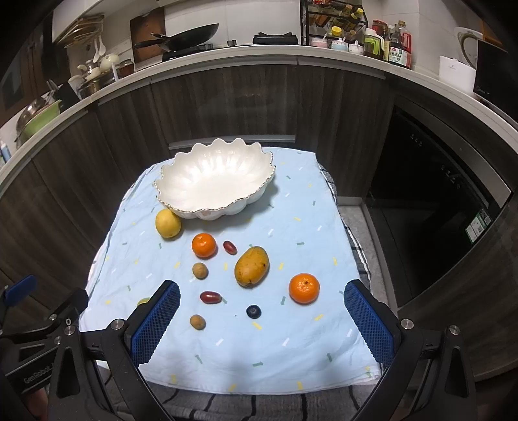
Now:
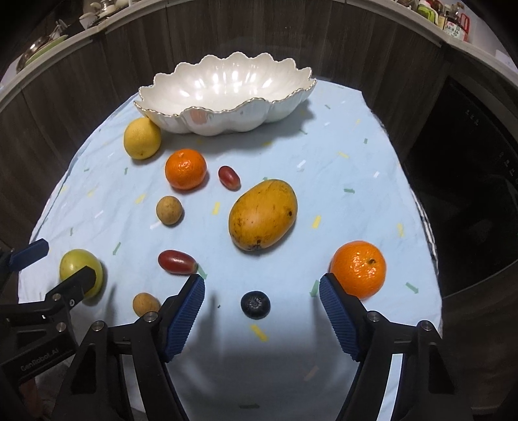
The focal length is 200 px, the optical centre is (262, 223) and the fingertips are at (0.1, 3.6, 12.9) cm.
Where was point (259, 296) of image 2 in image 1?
[254, 307]
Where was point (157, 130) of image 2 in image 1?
[178, 218]
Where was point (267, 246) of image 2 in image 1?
[255, 283]
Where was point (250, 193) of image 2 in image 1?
[243, 257]
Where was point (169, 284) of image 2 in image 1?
[207, 309]
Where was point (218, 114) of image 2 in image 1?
[217, 210]
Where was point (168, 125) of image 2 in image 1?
[185, 216]
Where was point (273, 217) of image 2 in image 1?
[255, 268]
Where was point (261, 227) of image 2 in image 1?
[250, 274]
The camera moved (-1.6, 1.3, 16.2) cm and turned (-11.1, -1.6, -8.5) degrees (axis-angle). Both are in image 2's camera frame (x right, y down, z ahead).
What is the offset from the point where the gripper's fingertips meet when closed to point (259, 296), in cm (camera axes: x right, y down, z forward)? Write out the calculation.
In image 1: (254, 307)
Lens distortion: too large to triangulate
Depth ≈ 13.9 cm
Right of the camera ≈ -0.2 cm
Down from the camera ≈ 5.3 cm
Offset = (right, down, depth) - fingertips = (-0.2, 5.3, 13.9) - (0.1, 3.6, 12.9) = (-0.3, 1.7, 1.0) cm
Between the fingers? no
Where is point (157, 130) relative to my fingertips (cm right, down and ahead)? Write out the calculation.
In image 1: (178, 218)
Lens distortion: too large to triangulate
Depth ≈ 21.1 cm
Right of the camera ≈ -13.5 cm
Down from the camera ≈ -12.0 cm
Offset = (right, down, depth) - fingertips = (-13.5, -12.0, 21.1) - (0.1, 3.6, 12.9) = (-13.6, -15.6, 8.2) cm
Between the fingers? no
